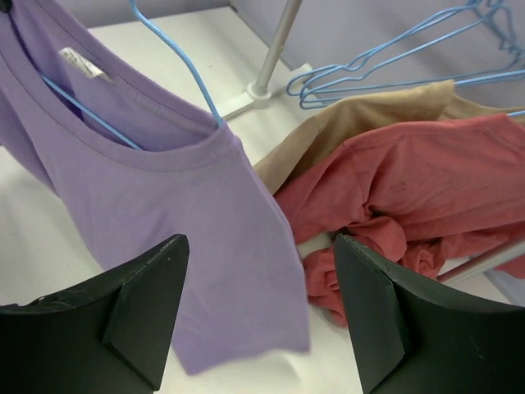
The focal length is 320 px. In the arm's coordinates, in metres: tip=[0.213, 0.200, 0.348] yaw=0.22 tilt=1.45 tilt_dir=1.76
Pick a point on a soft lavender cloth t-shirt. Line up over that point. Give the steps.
Soft lavender cloth t-shirt: pixel (194, 186)
Spot straight below the gripper: (191, 348)
Error right in the picture ≈ -0.030 m
Error up in the picture ≈ 0.094 m
Picture right, in the arm's axes = (cos(yaw), sin(yaw)) = (cos(0.22), sin(0.22)) = (0.976, 0.218)
Picture up, in the arm's axes = (-sin(yaw), cos(yaw)) = (-0.218, 0.976)
Move = error right · picture right + error up · picture up = -0.030 · (0.976, 0.218) + 0.094 · (-0.218, 0.976) = (-0.050, 0.085) m
Target = tip + move = (0.213, 0.200) + (-0.050, 0.085) = (0.163, 0.285) m
Length of the move = √((-0.050)² + 0.085²) = 0.099 m
Lined up before moving (within 0.02 m)? 0.099 ≥ 0.02, so no
